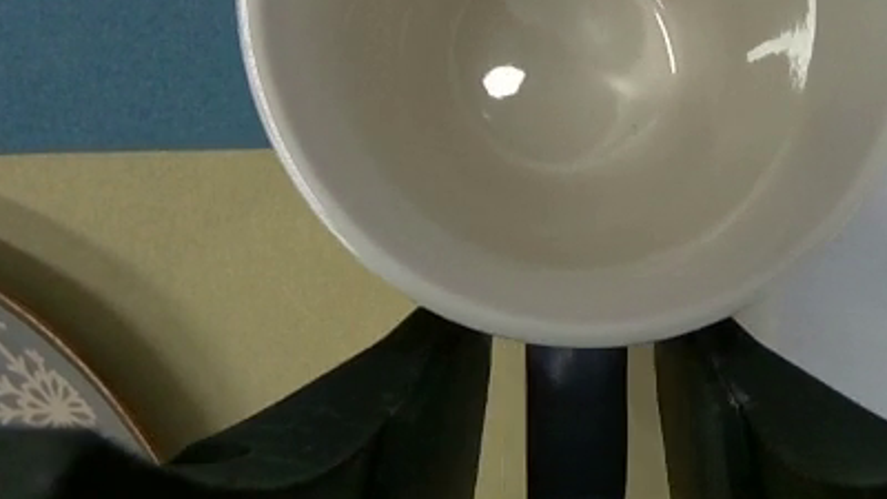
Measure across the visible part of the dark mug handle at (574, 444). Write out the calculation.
Real size ≈ 1.4 cm
Endpoints: (526, 444), (626, 444)
Size in pixels = 626 - 526 = 100 px
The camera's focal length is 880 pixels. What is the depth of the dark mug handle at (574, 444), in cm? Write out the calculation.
Distance = focal length × real size / size in pixels = 880 × 1.4 / 100 = 12.3 cm
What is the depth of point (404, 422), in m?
0.085
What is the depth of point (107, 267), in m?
0.193
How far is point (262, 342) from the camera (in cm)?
19.6
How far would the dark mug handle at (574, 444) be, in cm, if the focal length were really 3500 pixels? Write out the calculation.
Distance = focal length × real size / size in pixels = 3500 × 1.4 / 100 = 49.0 cm
